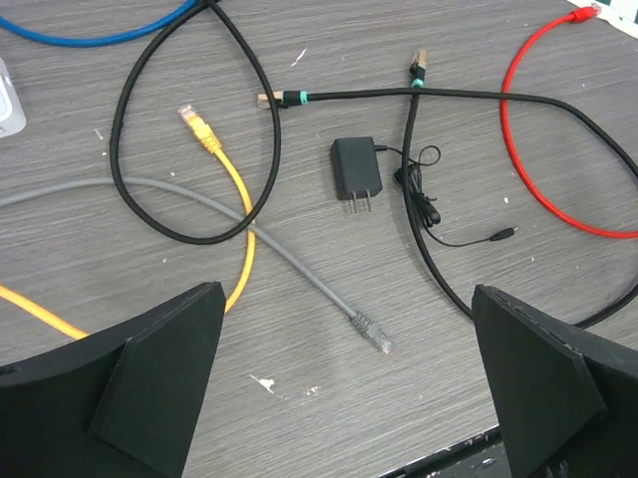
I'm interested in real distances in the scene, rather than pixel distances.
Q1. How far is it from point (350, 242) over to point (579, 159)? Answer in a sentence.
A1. The 3D distance between point (350, 242) and point (579, 159) comes to 26cm.

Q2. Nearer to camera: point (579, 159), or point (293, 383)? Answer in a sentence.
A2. Weighing point (579, 159) against point (293, 383) for camera distance, the nearer is point (293, 383).

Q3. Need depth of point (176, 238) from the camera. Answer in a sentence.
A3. The distance from the camera to point (176, 238) is 35cm.

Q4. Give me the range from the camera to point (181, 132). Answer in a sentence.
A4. The depth of point (181, 132) is 38cm.

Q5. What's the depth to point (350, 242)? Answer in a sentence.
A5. In this image, the depth of point (350, 242) is roughly 38cm.

